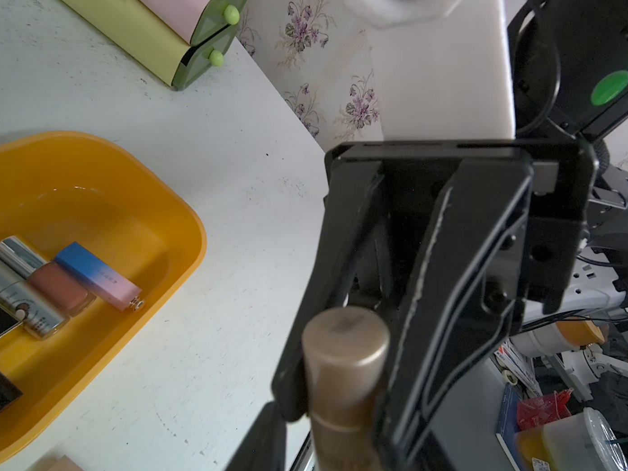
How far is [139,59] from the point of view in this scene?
48.1 centimetres

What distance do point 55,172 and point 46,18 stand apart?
0.25 metres

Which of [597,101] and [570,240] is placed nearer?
[570,240]

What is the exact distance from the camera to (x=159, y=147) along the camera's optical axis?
0.44 meters

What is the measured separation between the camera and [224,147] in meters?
0.52

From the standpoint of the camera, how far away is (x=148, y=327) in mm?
326

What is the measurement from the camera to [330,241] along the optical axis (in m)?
0.09

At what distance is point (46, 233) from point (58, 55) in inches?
9.33

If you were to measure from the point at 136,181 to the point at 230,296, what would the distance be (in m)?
0.16

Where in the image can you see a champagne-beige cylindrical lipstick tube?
(345,380)

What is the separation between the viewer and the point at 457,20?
80mm

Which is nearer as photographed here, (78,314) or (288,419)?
(288,419)

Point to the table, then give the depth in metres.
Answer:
(229, 283), 0.402 metres

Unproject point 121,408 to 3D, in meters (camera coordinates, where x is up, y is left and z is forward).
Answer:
(-0.142, 0.165, 0.283)

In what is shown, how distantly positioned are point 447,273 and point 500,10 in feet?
0.21

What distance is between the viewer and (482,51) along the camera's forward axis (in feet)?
0.27

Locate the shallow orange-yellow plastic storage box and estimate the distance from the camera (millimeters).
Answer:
(198,253), 330 millimeters

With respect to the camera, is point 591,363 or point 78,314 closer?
point 78,314

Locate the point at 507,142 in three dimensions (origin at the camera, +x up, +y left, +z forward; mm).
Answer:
(28, -62, 91)

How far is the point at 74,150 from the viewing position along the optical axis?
31.3cm
